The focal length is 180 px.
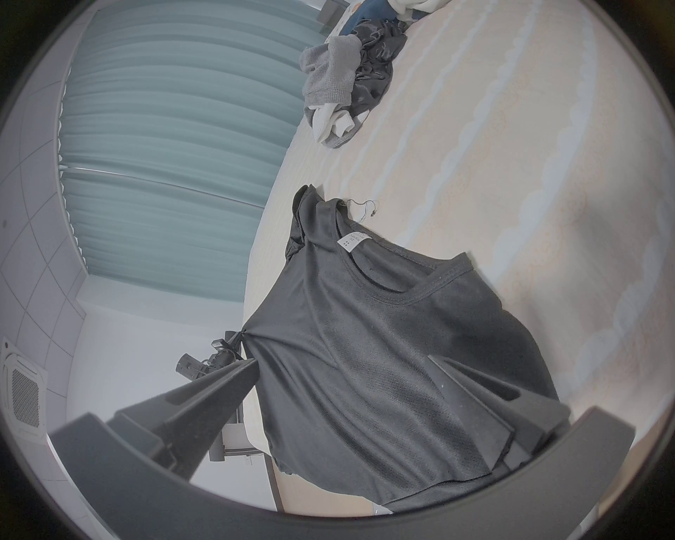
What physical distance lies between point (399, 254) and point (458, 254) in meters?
0.05

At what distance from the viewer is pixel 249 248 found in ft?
6.32

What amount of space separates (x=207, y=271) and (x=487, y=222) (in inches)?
100.51

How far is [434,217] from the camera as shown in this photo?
0.13 metres

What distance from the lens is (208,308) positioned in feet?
7.40

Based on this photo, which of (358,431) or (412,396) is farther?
(358,431)

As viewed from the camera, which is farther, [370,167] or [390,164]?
[370,167]

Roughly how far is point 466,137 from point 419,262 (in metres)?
0.11

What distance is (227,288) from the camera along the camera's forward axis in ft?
7.57

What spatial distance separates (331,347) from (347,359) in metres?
0.03

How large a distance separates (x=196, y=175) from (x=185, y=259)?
3.491 feet

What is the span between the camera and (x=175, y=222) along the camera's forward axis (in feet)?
4.64

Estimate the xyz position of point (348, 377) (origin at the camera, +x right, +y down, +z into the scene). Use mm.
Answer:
(11, 108, 168)

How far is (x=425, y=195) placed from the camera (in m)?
0.14

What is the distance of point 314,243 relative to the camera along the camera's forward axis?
11.13 inches

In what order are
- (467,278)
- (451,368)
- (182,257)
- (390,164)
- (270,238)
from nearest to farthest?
(451,368), (467,278), (390,164), (270,238), (182,257)

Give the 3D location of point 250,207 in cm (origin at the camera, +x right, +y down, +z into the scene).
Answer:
(-82.9, -59.6, 159.0)

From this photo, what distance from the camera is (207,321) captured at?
2152 millimetres

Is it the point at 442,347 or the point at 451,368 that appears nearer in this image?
the point at 451,368

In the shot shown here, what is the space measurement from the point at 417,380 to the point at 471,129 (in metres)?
0.20

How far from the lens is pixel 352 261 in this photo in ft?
0.65

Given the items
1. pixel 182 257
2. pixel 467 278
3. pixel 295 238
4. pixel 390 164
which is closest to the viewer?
pixel 467 278

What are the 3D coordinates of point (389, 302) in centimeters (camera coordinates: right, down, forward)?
(4.6, 2.8, 15.3)
